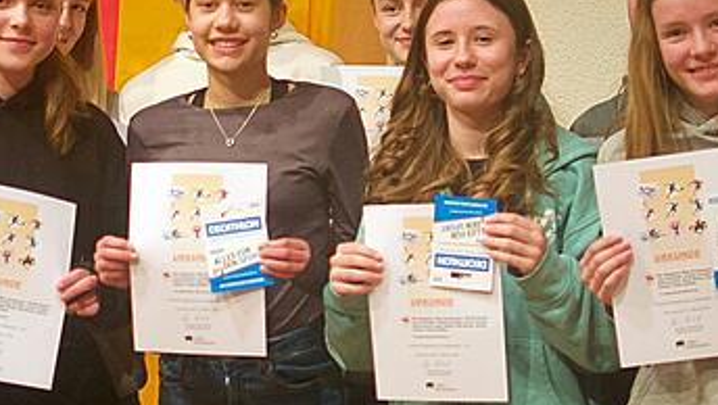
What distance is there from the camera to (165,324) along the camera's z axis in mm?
2967

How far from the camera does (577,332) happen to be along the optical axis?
2.78 metres

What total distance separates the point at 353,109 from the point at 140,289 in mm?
581

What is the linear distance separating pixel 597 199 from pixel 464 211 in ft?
0.81

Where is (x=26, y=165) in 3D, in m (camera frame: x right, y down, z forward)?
(-0.64, -0.07, 2.90)

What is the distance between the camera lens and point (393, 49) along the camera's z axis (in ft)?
12.1

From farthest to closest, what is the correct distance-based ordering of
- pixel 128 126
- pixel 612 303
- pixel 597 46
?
1. pixel 597 46
2. pixel 128 126
3. pixel 612 303

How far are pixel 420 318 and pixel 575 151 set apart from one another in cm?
44

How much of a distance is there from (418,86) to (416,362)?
0.56 m

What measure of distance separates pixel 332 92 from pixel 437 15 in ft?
1.05

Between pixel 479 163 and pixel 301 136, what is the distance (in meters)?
0.39

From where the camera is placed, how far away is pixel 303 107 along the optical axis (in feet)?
10.2

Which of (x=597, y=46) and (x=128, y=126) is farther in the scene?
(x=597, y=46)

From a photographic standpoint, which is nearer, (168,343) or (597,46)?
(168,343)

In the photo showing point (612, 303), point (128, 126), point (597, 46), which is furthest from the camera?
point (597, 46)

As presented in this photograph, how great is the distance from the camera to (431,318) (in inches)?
111

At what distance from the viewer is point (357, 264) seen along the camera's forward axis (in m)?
2.83

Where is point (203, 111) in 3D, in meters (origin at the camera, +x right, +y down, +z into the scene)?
(-0.32, -0.19, 3.14)

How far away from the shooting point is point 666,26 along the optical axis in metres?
2.83

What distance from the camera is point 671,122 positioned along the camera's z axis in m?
2.86

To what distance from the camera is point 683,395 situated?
2.73m

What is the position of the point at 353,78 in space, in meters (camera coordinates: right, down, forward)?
(-0.01, -0.28, 3.48)

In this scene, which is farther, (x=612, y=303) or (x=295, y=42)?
(x=295, y=42)
